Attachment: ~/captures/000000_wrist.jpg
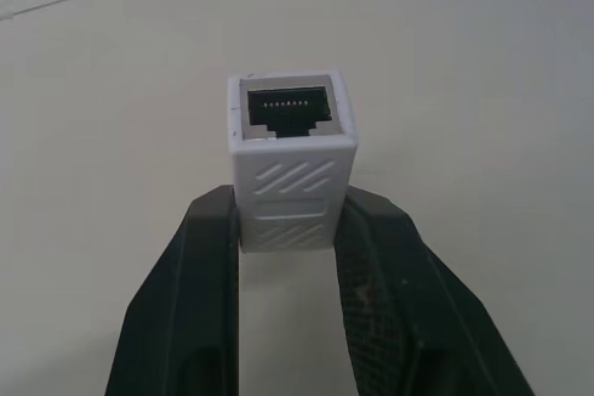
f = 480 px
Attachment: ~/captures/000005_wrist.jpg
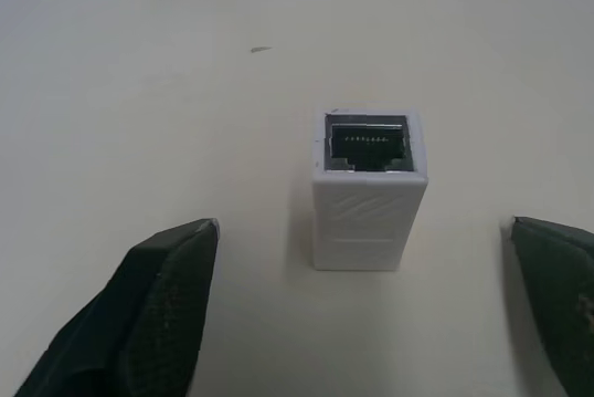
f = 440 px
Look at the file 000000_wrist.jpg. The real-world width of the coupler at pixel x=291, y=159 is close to 0.8 inches.
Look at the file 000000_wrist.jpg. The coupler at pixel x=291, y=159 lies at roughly 3.1 inches from the camera.
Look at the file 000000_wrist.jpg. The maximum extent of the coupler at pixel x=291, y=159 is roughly 1.4 inches.
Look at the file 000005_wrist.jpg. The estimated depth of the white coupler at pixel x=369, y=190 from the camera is 3.1 inches.
